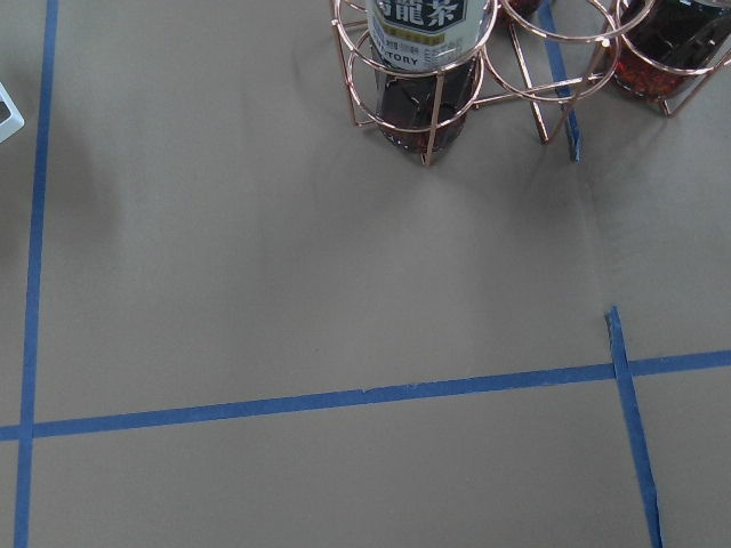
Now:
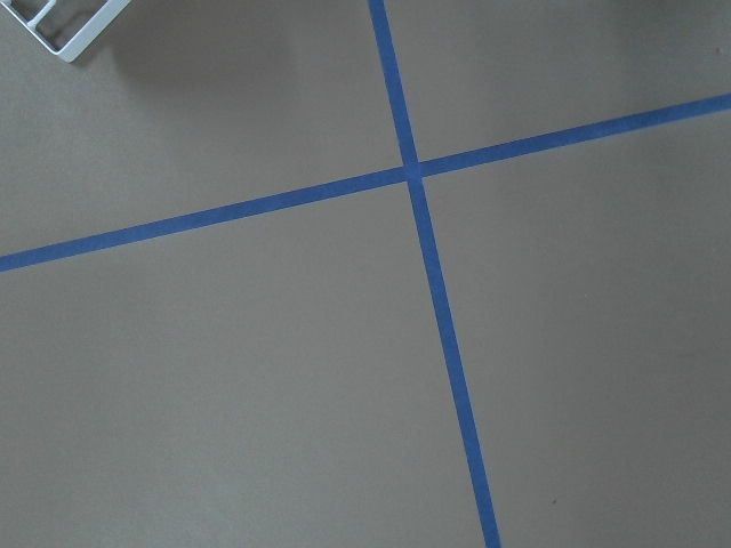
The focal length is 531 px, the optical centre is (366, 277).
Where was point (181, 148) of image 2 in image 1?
out of view
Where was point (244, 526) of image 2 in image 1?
out of view
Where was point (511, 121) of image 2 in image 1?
[122, 395]
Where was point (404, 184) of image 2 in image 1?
[16, 442]
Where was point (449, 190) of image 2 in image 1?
[54, 453]
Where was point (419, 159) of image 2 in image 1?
[35, 420]
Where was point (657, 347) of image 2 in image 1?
out of view
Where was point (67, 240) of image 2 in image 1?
out of view
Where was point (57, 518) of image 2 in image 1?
out of view
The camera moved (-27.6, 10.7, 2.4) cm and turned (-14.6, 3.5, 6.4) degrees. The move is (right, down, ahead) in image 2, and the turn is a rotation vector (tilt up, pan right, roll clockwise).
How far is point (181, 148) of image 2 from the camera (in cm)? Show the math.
Same point in image 1: out of view, so can't triangulate
Depth ≈ 34.6 cm
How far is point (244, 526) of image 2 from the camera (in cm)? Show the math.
Same point in image 1: out of view, so can't triangulate
Depth ≈ 34.9 cm
